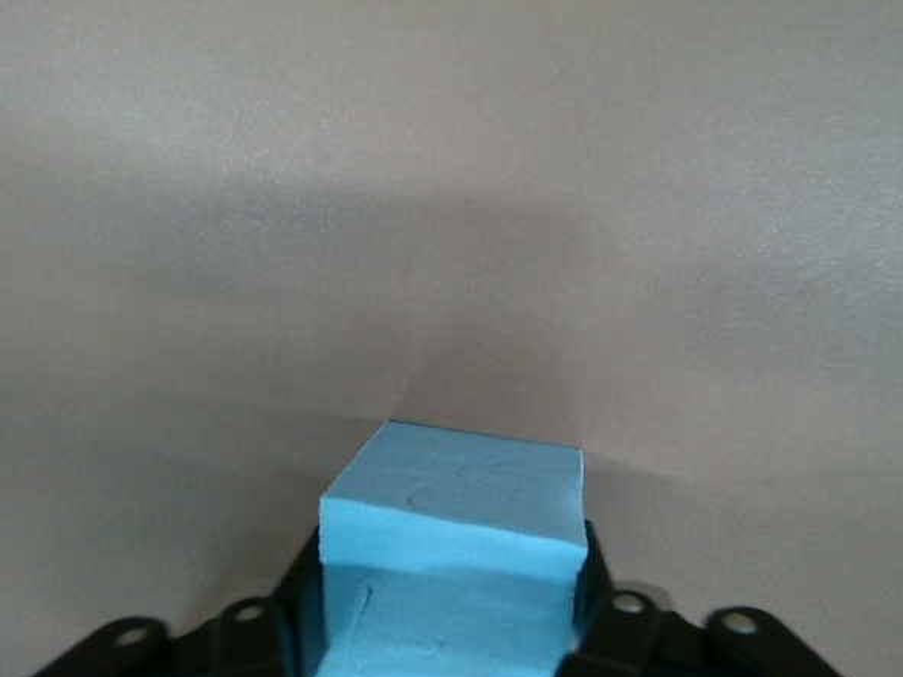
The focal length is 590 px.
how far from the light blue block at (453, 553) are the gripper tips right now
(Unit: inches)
1.3 inches
